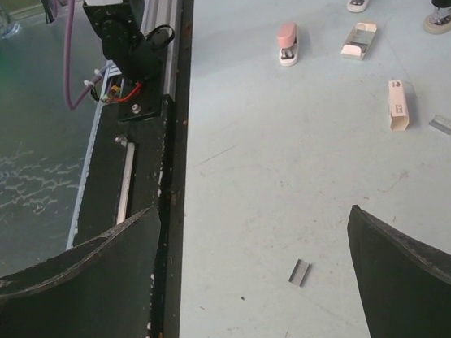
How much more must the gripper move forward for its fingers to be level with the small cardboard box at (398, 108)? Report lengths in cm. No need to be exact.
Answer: 24 centimetres
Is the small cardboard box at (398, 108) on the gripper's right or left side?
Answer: right
